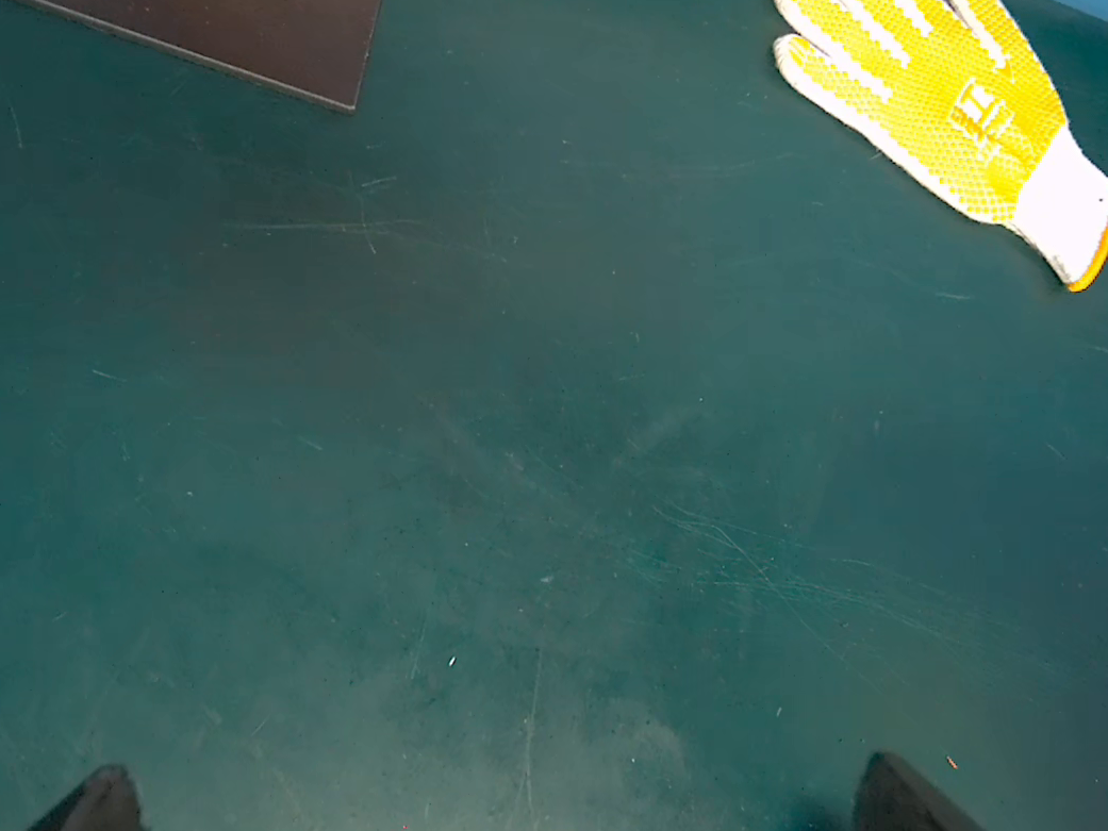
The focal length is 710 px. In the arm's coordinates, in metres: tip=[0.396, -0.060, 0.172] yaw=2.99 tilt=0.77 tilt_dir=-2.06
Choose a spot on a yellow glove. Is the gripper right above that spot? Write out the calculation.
Yellow glove: pixel (936, 82)
Going straight down, the gripper lands at: (358, 622)
Error right in the image ≈ 0.282 m
Error up in the image ≈ 0.237 m
Image right, in the arm's axes = (cos(yaw), sin(yaw)) = (cos(2.99), sin(2.99)) = (-0.989, 0.151)
Image up, in the arm's axes = (-sin(yaw), cos(yaw)) = (-0.151, -0.989)
Move = error right × image right + error up × image up = 0.282 × (-0.989, 0.151) + 0.237 × (-0.151, -0.989) = (-0.315, -0.192) m
Target = tip + move = (0.396, -0.060) + (-0.315, -0.192) = (0.081, -0.252) m
Distance to move = √((-0.315)² + (-0.192)²) = 0.369 m
Lined up (within 0.02 m)? 0.369 ≥ 0.02, so no
